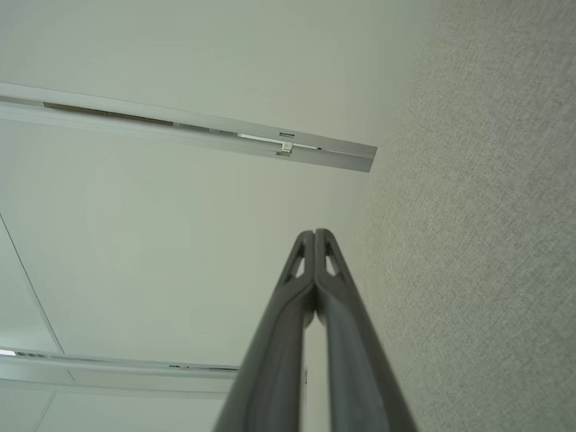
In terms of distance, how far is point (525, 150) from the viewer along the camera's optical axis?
0.533 ft

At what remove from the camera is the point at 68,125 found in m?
0.72

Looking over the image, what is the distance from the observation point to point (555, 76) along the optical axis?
14.8cm

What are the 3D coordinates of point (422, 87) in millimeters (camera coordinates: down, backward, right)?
(-134, -299, 140)

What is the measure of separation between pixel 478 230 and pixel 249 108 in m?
0.60

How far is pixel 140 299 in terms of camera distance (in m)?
1.07

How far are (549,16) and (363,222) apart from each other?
11.46 inches

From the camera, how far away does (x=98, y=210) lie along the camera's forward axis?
85.9 cm

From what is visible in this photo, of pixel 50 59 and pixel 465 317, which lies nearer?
pixel 465 317

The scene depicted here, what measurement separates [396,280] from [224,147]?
1.912 ft

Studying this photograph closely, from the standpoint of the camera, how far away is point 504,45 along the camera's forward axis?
0.19m

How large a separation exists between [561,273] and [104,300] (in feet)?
4.09

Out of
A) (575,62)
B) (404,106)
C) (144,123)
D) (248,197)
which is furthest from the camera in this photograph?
(248,197)

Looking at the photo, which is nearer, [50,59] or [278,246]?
[50,59]

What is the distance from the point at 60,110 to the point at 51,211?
0.31m

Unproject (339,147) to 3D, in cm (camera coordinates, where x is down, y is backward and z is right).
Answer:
(-17.1, -74.1, 13.2)

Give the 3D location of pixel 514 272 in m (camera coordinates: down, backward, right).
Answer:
(0.033, -0.161, 0.130)

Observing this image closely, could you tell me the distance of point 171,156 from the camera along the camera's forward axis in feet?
2.51

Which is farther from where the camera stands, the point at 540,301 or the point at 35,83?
the point at 35,83

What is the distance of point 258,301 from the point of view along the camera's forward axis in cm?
106.6

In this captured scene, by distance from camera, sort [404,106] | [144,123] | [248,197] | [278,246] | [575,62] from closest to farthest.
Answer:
[575,62], [404,106], [144,123], [248,197], [278,246]

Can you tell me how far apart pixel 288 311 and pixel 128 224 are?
93.4 cm

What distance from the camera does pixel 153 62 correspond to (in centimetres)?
64.0
